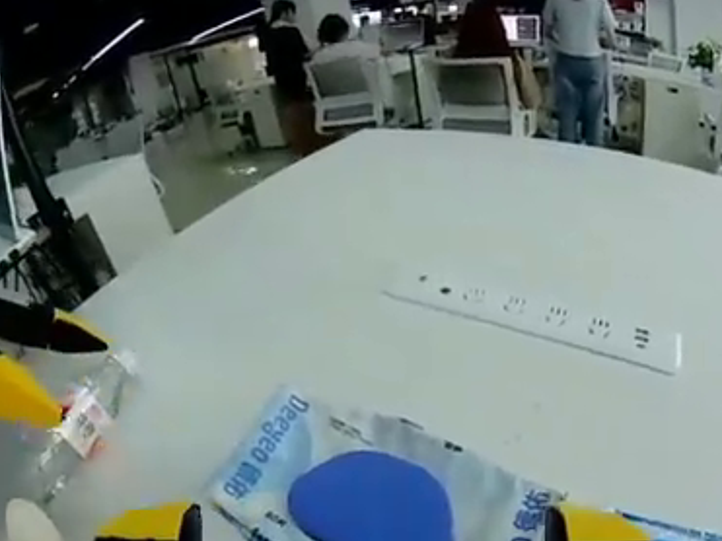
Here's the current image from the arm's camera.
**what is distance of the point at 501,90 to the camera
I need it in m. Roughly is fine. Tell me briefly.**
The estimated depth of the point at 501,90 from the camera is 1.83 m.

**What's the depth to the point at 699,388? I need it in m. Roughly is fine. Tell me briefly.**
The point at 699,388 is at a depth of 0.24 m.

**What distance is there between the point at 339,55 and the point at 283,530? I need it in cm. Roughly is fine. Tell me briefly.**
A string stretched from the point at 339,55 to the point at 283,530 would measure 272 cm.

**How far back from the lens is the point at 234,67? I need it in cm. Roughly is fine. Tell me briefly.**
The point at 234,67 sits 477 cm from the camera.

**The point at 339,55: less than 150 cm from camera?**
no

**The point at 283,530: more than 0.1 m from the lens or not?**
yes

